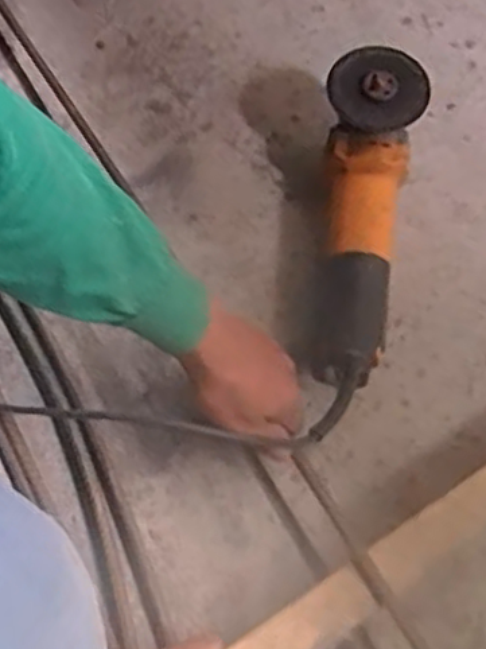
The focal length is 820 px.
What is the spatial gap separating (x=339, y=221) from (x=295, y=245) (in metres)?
0.067

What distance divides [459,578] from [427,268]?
10.48 inches

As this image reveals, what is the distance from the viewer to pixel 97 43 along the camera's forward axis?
2.745 ft

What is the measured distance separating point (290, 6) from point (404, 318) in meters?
0.378

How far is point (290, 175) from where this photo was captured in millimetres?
779

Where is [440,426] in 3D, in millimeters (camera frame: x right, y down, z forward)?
(161, 83, 682)

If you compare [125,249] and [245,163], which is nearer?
[125,249]

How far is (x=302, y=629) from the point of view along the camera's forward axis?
0.578 metres

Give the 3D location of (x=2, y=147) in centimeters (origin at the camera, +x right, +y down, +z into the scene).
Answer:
(-12.3, -9.1, 41.2)

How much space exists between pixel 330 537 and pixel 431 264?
26.1 cm

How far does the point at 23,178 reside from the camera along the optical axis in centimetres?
42.6

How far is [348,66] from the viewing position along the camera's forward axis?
2.356 feet

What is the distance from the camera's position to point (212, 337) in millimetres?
562

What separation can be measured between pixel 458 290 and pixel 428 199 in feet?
0.310

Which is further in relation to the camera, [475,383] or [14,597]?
[475,383]

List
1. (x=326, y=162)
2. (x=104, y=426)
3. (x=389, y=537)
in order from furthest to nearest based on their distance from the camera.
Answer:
(x=326, y=162) → (x=104, y=426) → (x=389, y=537)

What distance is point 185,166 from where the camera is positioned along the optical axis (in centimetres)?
78.9

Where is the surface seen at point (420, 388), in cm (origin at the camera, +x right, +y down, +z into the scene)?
(14.8, 5.4, 69.7)

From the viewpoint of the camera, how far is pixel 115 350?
0.705m

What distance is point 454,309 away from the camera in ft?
2.391

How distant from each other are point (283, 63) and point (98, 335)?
33.8cm

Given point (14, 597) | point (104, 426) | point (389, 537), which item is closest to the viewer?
point (14, 597)
